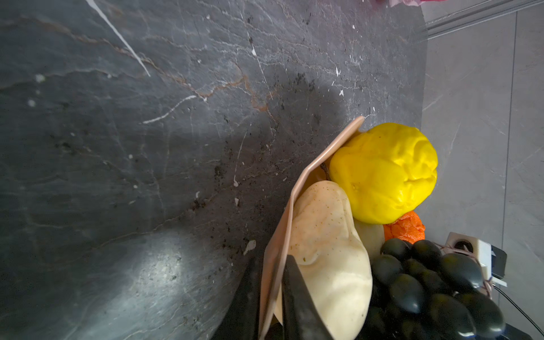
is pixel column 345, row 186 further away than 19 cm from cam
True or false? false
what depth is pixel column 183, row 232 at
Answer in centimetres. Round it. about 12 cm
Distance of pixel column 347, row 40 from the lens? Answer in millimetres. about 246 mm
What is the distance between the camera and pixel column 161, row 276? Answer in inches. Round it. about 4 in
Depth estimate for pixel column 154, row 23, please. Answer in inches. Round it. about 4 in
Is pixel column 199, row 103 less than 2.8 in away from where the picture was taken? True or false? false
